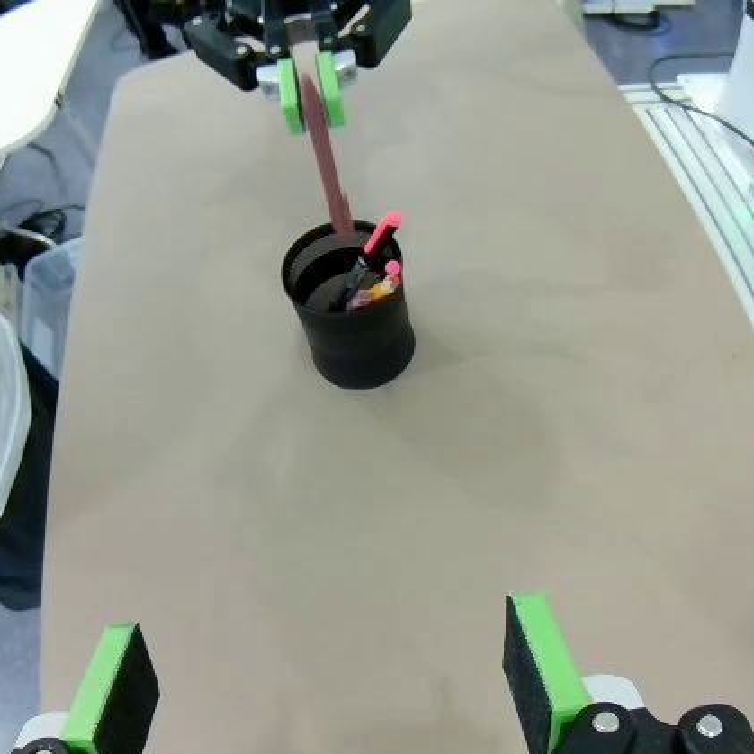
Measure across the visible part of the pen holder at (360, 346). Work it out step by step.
True size ≈ 12.5 cm
Edge pixels: (320, 227), (383, 384)
Size in pixels = sqrt((383 - 320)^2 + (384 - 227)^2) = 169 px
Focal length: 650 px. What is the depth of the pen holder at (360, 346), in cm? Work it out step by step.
Depth = focal length * true size / size in pixels = 650 * 12.5 / 169 = 48.1 cm
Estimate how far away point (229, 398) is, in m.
0.520
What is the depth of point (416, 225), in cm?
55.3
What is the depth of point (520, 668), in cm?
12.4
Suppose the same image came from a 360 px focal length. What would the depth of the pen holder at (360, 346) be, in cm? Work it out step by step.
Depth = focal length * true size / size in pixels = 360 * 12.5 / 169 = 26.6 cm
